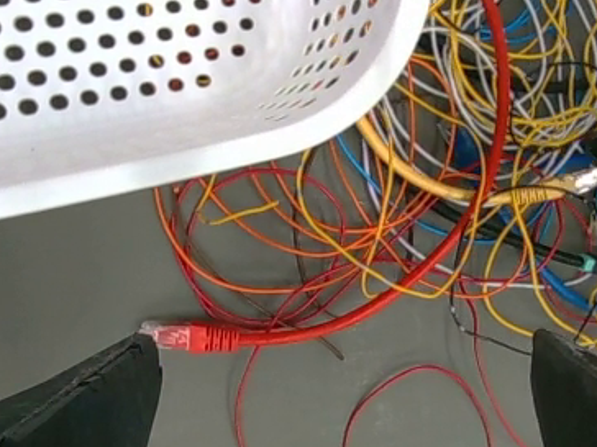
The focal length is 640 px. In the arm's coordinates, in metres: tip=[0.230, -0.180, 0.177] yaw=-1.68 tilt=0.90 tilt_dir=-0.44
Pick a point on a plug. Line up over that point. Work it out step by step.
Plug: at (192, 338)
Going straight down, the gripper lands at: (215, 295)
Gap right in the image ~ -0.012 m
Gap up in the image ~ -0.018 m
Image right, in the arm's axes = (cos(yaw), sin(yaw)) = (cos(-1.68), sin(-1.68)) = (-0.109, -0.994)
Image up, in the arm's axes = (-sin(yaw), cos(yaw)) = (0.994, -0.109)
Move = gap right * image right + gap up * image up = -0.012 * (-0.109, -0.994) + (-0.018) * (0.994, -0.109) = (-0.017, 0.014) m
New position = tip + move = (0.230, -0.180) + (-0.017, 0.014) = (0.213, -0.166) m
Length of the move = sqrt((-0.017)**2 + 0.014**2) = 0.022 m
Lined up to begin with (within 0.02 m)? 0.022 >= 0.02, so no
